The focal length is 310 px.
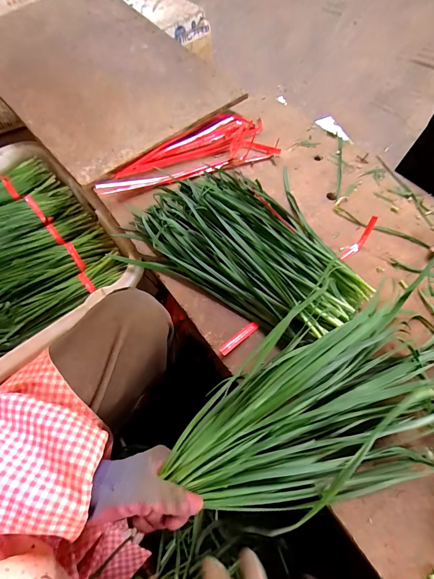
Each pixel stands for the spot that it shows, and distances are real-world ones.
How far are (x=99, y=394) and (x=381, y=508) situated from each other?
0.34m

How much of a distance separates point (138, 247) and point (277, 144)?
1.206ft

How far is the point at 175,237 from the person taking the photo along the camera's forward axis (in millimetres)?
500

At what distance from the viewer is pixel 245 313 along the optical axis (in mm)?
445

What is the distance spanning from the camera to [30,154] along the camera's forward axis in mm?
661

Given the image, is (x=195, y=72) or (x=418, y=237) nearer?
(x=418, y=237)

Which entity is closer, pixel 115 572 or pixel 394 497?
pixel 394 497

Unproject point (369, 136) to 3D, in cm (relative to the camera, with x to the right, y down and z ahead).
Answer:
(63.0, -63.0, 126.2)

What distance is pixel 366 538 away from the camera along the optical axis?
32.2 centimetres

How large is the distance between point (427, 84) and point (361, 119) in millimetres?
513

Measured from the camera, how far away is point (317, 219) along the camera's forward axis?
1.796ft

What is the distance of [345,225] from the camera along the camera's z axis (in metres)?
0.54

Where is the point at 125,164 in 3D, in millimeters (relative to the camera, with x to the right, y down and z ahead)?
(-178, -243, 598)

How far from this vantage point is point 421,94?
4.743ft

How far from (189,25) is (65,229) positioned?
0.71 meters

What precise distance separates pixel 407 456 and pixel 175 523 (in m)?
0.27

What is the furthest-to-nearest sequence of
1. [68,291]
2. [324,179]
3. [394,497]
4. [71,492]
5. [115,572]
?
1. [324,179]
2. [68,291]
3. [115,572]
4. [394,497]
5. [71,492]

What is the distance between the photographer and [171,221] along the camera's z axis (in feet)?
1.66

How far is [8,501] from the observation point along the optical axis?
0.914ft

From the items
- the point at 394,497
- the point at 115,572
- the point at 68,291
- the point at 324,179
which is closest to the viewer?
the point at 394,497

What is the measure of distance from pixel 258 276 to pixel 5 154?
0.61m

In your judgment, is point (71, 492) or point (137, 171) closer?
point (71, 492)

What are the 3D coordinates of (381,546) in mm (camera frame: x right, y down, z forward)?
(172, 269, 320)
